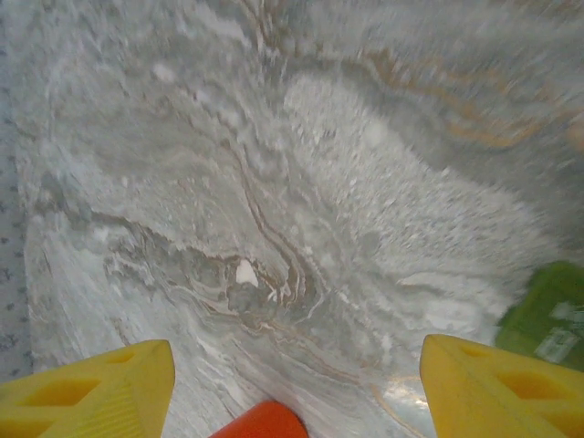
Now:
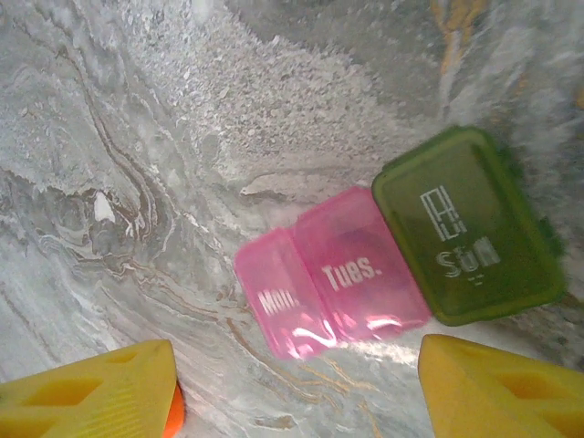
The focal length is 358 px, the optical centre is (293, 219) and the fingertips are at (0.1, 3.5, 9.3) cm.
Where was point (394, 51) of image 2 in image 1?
[560, 198]
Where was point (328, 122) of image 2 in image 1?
[491, 241]
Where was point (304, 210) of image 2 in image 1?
[461, 305]
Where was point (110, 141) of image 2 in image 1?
[264, 221]
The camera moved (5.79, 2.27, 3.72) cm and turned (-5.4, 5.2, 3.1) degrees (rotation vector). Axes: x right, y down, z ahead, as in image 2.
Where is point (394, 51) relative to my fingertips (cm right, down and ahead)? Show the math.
Match in image 1: (560, 198)
Lens distortion: small
Without the rotation = (560, 198) rotated by (5.4, -5.2, -3.1) degrees = (513, 153)
Shift in x = 513 − 394 = 119 px
Pixels from centre = 513 − 293 = 220 px
Depth = (focal length × move right − pixels from centre × move ahead) ÷ shift = (358 × 5.79 − 220 × 3.72) ÷ 119 = (2072.82 − 818.4) ÷ 119 = 1254.42 ÷ 119 = 10.5 cm
Right of the camera = (x − centre x) × depth ÷ focal length = (394 − 293) × 10.5 ÷ 358 = 3.0 cm
Down from the camera = (y − centre y) × depth ÷ focal length = (51 − 219) × 10.5 ÷ 358 = -4.9 cm
From the fingertips = (right, down, depth) − fingertips = (3.0, -4.9, 10.5) − (0.1, 3.5, 9.3) = (2.9, -8.4, 1.2) cm
Would the fingertips close on that exact spot? no
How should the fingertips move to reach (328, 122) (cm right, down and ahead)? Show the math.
Match in image 1: (491, 241)
Lens distortion: small
Without the rotation = (491, 241) rotated by (5.4, -5.2, -3.1) degrees = (450, 198)
Shift in x = 450 − 328 = 122 px
Pixels from centre = 450 − 293 = 157 px
Depth = (focal length × move right − pixels from centre × move ahead) ÷ shift = (358 × 5.79 − 157 × 3.72) ÷ 122 = (2072.82 − 584.04) ÷ 122 = 1488.78 ÷ 122 = 12.2 cm
Right of the camera = (x − centre x) × depth ÷ focal length = (328 − 293) × 12.2 ÷ 358 = 1.2 cm
Down from the camera = (y − centre y) × depth ÷ focal length = (122 − 219) × 12.2 ÷ 358 = -3.3 cm
From the fingertips = (right, down, depth) − fingertips = (1.2, -3.3, 12.2) − (0.1, 3.5, 9.3) = (1.1, -6.8, 2.9) cm
Would the fingertips close on that exact spot? no
